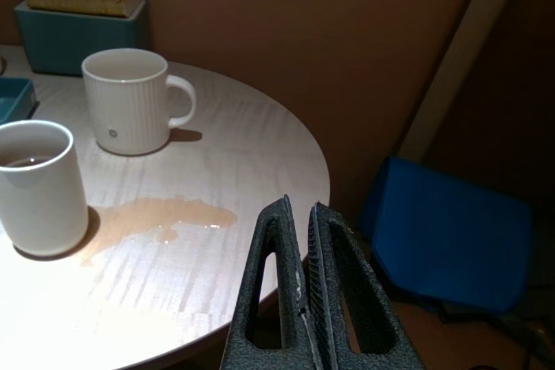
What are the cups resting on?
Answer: A light, rounded tabletop
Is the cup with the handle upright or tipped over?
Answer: The cup with the handle is upright.
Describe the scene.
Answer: Two white cups stand on a light, rounded table, with a brownish liquid spilled near them. Teal containers sit toward the back left, and a bright blue object is off to the right beyond the table. A dark two-fingered gripper reaches in from the bottom.
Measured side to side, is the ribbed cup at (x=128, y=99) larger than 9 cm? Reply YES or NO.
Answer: YES
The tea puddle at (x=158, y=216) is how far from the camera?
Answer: 45.3 cm
